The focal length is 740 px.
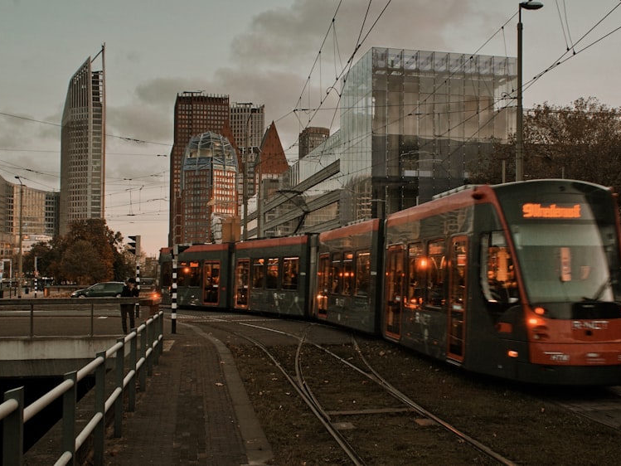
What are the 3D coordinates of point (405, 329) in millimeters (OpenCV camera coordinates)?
(1905, 1946, 14764)

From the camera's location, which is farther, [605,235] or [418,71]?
[418,71]

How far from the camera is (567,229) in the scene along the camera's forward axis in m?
10.3

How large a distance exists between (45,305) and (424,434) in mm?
10948

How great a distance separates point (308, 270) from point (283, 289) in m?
2.20

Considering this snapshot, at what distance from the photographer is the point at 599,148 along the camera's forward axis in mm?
46068

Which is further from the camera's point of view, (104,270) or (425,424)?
(104,270)

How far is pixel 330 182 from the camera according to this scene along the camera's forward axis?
219 ft

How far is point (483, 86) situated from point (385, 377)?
48.7 metres

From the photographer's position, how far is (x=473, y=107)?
56.2 meters

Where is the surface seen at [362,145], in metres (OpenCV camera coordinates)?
(4.00, -6.69, 56.18)

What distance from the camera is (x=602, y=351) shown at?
9630mm

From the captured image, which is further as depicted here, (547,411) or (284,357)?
(284,357)

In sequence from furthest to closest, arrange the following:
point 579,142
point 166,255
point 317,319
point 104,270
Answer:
point 104,270 → point 579,142 → point 166,255 → point 317,319

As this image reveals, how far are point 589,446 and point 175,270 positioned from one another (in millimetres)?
16192

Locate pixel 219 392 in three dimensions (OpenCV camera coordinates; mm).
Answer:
(-1297, 2275, 10583)

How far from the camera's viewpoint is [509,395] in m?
10.2

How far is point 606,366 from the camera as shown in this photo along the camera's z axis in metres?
9.62

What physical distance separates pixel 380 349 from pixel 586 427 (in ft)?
27.8

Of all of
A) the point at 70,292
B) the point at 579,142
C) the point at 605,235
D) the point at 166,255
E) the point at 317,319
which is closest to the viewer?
the point at 605,235

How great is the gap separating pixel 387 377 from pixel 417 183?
44.8m

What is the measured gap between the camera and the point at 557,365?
9.58 meters

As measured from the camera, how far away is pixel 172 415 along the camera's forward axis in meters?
8.81
